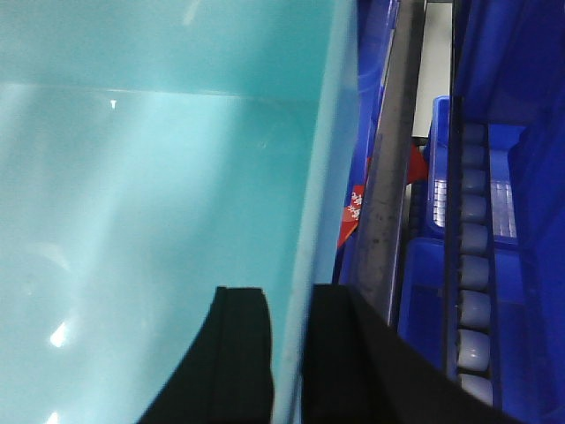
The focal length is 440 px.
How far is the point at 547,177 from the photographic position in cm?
36.6

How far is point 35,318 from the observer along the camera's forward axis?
226mm

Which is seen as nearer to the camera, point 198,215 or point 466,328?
point 198,215

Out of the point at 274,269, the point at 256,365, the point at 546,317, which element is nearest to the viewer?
the point at 256,365

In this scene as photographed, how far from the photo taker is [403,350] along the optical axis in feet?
0.27

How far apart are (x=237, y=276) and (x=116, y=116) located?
0.11 meters

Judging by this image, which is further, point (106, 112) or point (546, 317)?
point (546, 317)

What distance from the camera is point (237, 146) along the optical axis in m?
0.23

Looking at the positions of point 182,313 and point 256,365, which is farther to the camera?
point 182,313

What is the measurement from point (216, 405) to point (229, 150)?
0.17m

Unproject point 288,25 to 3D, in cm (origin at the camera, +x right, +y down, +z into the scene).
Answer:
(0.3, -8.1, 20.7)

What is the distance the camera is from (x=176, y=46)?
0.782 feet

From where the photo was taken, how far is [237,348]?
85mm

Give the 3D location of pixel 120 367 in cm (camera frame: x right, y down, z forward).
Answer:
(-8.2, 8.7, 22.4)

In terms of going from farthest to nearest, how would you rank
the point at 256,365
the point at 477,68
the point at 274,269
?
the point at 477,68, the point at 274,269, the point at 256,365

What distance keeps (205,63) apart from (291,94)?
51mm

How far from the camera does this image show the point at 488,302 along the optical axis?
365 millimetres

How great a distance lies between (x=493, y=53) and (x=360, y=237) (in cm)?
21.7

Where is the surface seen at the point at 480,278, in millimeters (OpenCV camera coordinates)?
(172, 71, 382)

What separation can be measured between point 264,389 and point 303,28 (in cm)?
17.3

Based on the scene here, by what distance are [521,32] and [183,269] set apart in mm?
353

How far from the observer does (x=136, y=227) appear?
22.2 centimetres

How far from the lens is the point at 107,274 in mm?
226
